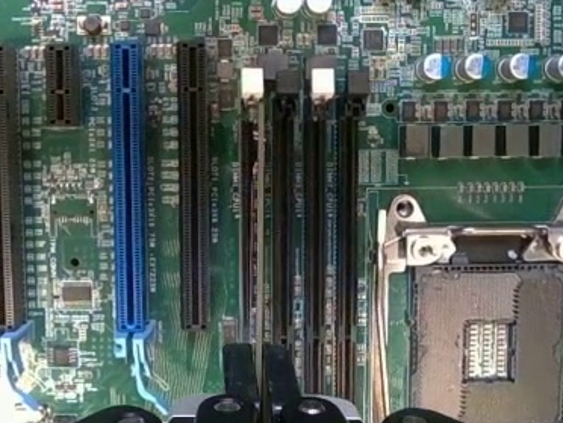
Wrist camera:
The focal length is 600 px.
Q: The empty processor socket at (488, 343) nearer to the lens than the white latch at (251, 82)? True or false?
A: false
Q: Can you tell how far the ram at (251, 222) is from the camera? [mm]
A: 193 millimetres
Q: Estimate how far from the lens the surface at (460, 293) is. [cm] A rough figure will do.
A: 20 centimetres
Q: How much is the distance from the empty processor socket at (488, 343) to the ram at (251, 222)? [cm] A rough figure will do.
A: 9 centimetres
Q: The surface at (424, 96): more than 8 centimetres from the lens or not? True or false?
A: true
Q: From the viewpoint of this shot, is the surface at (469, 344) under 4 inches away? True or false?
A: false
